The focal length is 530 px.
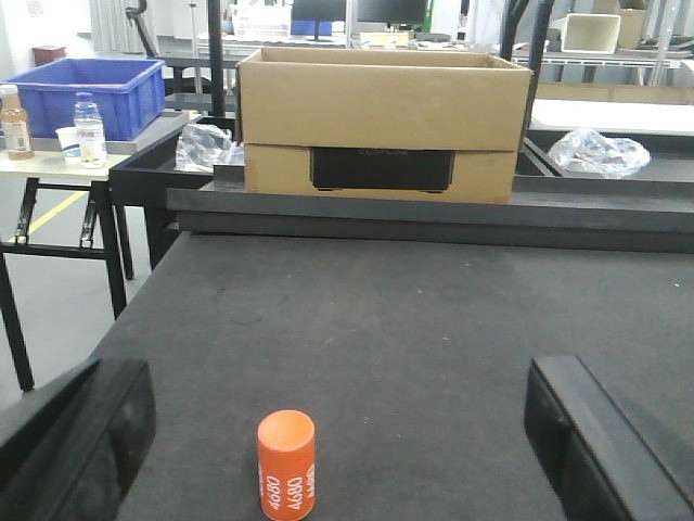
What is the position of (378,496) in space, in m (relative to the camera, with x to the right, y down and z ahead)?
(0.039, 0.222, 0.459)

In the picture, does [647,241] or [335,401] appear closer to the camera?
[335,401]

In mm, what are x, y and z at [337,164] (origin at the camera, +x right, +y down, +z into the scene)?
(9, -115, 885)

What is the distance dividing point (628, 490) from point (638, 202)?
1.152 metres

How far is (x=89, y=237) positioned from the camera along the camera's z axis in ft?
4.670

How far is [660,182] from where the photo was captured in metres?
1.099

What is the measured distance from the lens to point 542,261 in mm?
863

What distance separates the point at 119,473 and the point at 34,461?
0.016 metres

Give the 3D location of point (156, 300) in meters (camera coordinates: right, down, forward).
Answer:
(-0.240, 0.090, 0.741)

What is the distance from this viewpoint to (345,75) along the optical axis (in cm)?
82.2

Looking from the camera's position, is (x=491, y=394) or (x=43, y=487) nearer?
(x=43, y=487)

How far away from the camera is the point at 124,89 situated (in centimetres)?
139.8

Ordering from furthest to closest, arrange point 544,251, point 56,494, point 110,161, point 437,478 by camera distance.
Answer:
1. point 110,161
2. point 544,251
3. point 437,478
4. point 56,494

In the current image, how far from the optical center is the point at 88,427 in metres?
0.087

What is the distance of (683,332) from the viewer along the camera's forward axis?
27.52 inches

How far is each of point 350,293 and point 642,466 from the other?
685 mm

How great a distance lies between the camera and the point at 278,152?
876 mm

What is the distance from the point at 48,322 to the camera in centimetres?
197.4

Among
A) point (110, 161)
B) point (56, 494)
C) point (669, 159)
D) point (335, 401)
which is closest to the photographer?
point (56, 494)

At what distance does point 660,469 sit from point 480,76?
820 millimetres

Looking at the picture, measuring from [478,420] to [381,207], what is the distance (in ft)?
1.375

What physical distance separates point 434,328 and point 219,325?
27.3 centimetres
